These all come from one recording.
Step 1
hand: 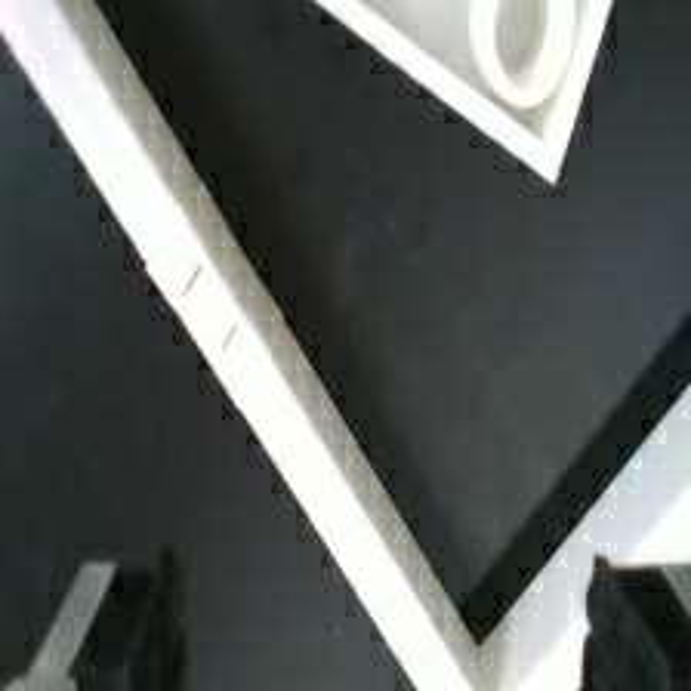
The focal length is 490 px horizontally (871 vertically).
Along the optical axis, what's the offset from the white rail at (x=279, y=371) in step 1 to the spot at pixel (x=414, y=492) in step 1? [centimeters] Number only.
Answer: 3.9
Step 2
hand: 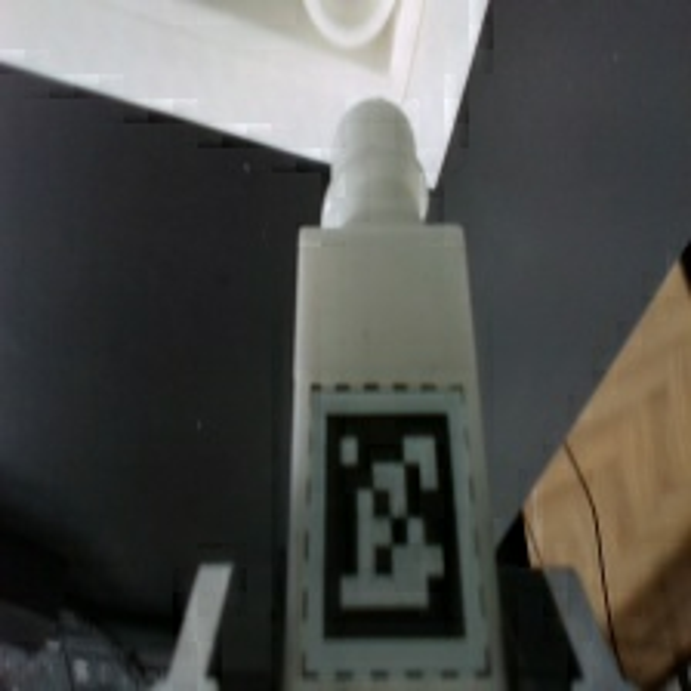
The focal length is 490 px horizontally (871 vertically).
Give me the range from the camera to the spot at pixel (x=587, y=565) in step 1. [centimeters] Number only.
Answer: 23.6
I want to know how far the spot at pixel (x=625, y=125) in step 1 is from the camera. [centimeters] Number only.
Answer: 21.2
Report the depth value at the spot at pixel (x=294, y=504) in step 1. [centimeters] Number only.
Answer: 25.6
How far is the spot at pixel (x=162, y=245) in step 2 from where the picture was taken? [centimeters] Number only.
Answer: 24.8
